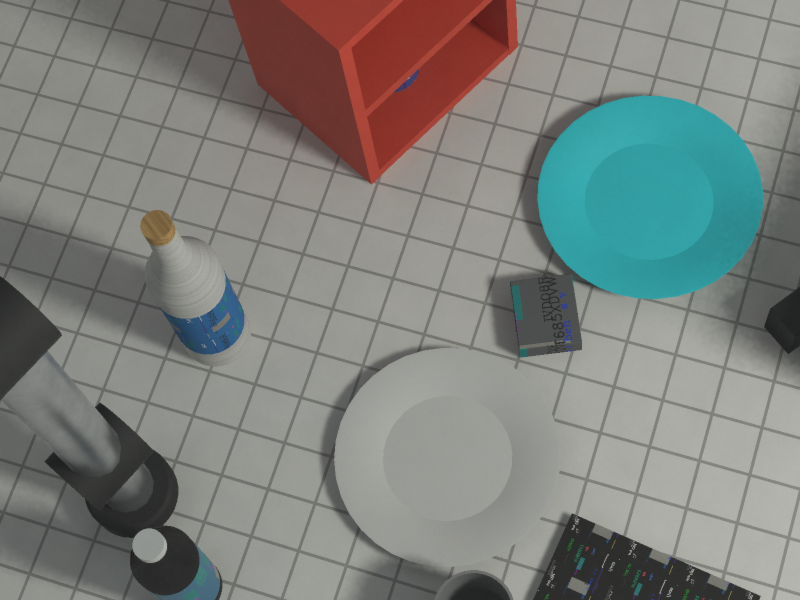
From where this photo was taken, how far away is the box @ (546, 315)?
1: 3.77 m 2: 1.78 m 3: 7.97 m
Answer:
2
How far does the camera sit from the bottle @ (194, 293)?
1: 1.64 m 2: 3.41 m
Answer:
1
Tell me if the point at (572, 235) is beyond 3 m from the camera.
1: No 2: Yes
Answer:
1
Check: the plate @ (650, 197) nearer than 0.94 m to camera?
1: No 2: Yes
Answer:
1
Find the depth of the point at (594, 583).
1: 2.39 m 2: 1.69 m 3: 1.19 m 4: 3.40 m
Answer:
2
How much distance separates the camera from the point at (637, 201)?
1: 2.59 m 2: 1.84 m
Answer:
2
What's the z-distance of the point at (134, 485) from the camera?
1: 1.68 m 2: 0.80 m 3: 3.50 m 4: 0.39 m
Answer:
1
